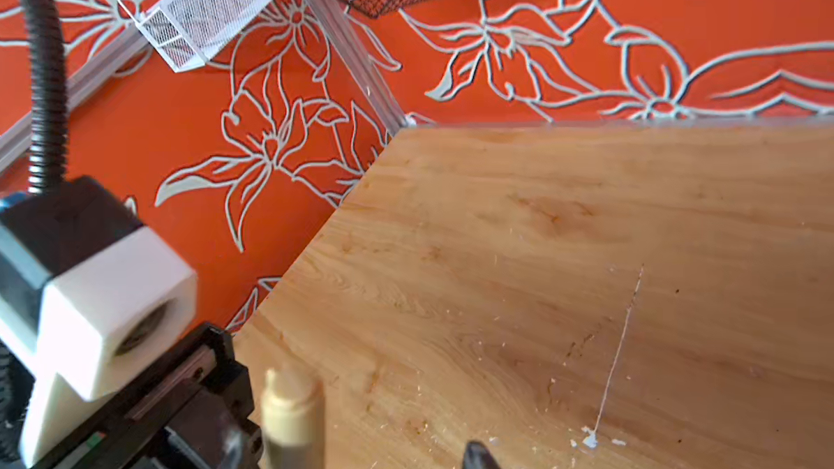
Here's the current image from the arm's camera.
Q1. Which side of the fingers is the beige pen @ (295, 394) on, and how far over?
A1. left by 1.0 centimeters

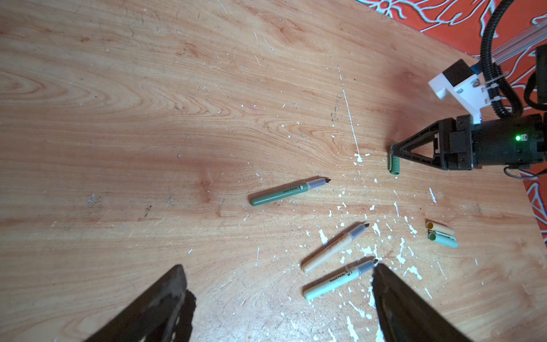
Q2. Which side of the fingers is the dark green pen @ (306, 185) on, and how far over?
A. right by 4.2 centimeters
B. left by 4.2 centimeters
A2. A

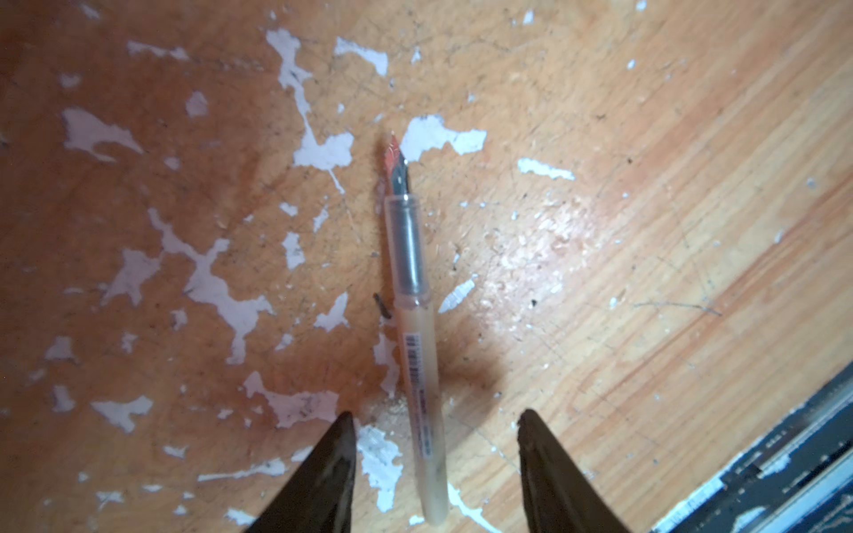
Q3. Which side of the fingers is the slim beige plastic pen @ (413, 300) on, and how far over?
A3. left by 0.5 centimeters

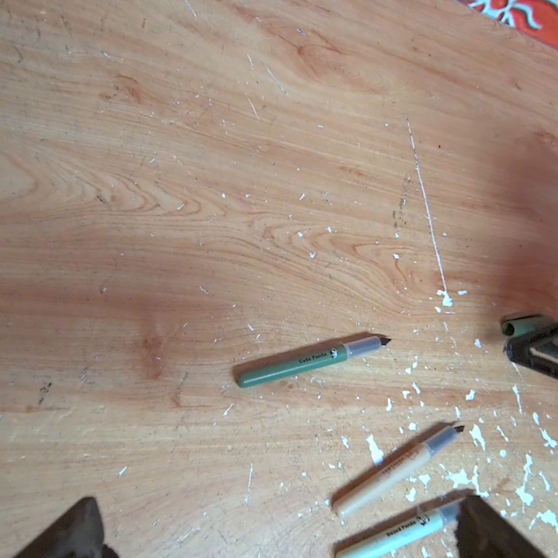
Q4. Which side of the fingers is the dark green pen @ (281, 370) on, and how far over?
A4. right by 0.5 centimeters

